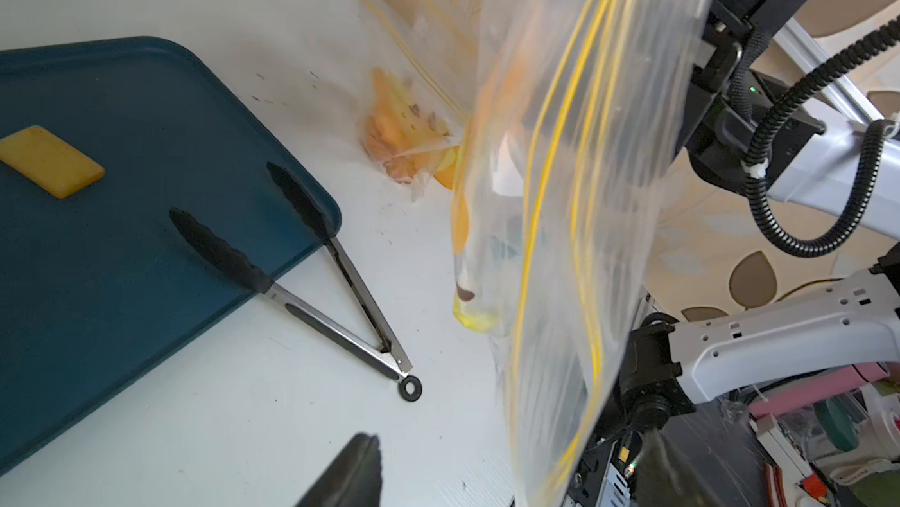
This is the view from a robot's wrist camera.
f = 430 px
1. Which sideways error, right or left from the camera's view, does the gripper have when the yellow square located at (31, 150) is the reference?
right
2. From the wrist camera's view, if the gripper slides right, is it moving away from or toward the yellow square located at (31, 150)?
away from
